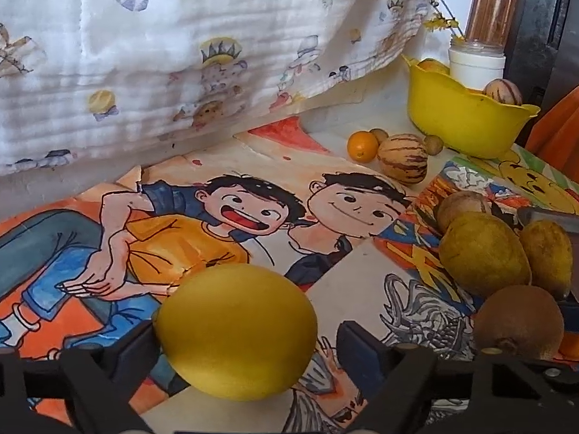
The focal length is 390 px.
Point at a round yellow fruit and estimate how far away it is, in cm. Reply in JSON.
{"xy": [235, 331], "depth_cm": 12.9}
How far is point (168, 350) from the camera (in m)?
0.138
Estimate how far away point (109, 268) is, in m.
0.203
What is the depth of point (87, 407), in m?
0.068
